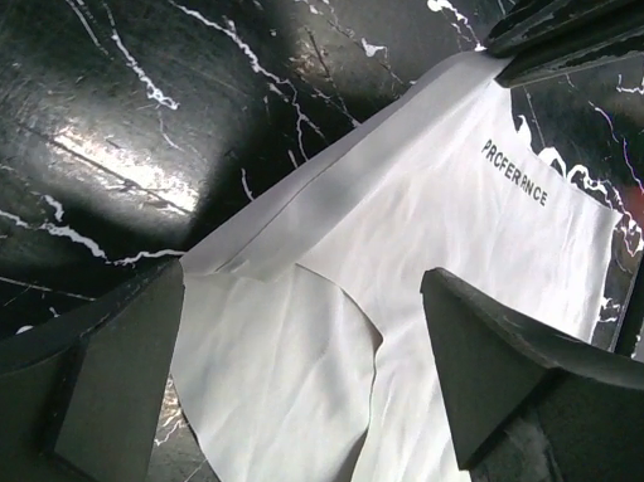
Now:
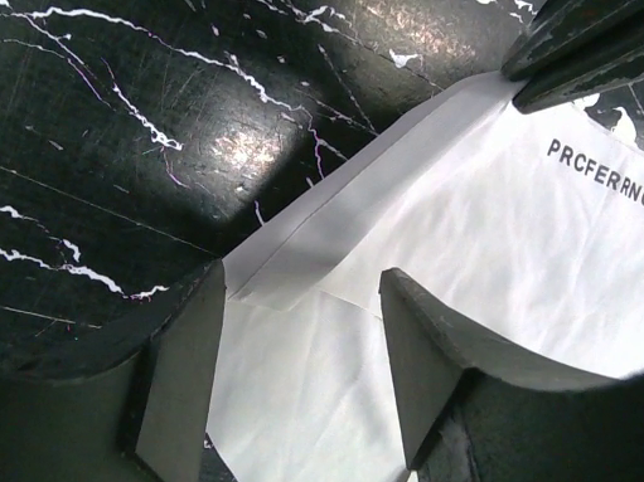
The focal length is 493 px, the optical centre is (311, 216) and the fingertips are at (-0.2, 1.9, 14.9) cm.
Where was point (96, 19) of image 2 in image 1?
out of view
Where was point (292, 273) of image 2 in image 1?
[284, 242]
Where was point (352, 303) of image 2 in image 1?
[324, 277]
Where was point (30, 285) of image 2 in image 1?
[3, 245]
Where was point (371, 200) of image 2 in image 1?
[369, 168]
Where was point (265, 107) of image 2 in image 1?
[256, 77]
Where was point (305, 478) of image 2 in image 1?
[273, 455]
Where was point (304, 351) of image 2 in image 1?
[278, 327]
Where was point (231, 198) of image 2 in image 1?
[220, 164]
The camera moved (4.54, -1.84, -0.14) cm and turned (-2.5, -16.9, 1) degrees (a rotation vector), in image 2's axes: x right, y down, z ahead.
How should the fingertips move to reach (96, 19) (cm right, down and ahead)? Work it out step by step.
Same point in image 1: out of view, so can't triangulate
Estimated depth ≈ 14.6 cm
Right of the camera = (x − centre x) × depth / focal length = (96 − 311) × 14.6 / 493 = -6.4 cm
Down from the camera = (y − centre y) × depth / focal length = (19 − 216) × 14.6 / 493 = -5.8 cm
Offset = (right, down, depth) − fingertips = (-6.4, -5.8, 14.6) − (-0.2, 1.9, 14.9) = (-6.2, -7.7, -0.3) cm
Is that point where the fingertips would close? no
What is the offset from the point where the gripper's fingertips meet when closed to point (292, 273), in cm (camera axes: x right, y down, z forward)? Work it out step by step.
Same point in image 1: (284, 242)
Lens distortion: small
Without the rotation = (284, 242) rotated by (2.5, 16.9, -1) degrees = (432, 220)
Parallax in x = 432 − 292 = 140 px
Pixels from centre = 432 − 311 = 121 px
Depth = (focal length × move right − pixels from centre × move ahead) / parallax = (493 × 4.54 − 121 × (-0.14)) / 140 = (2238.22 − (-16.94)) / 140 = 2255.16 / 140 = 16.1 cm
Right of the camera = (x − centre x) × depth / focal length = (292 − 311) × 16.1 / 493 = -0.6 cm
Down from the camera = (y − centre y) × depth / focal length = (273 − 216) × 16.1 / 493 = 1.9 cm
Offset = (right, down, depth) − fingertips = (-0.6, 1.9, 16.1) − (-0.2, 1.9, 14.9) = (-0.4, 0.0, 1.2) cm
Is that point where the fingertips would close? maybe
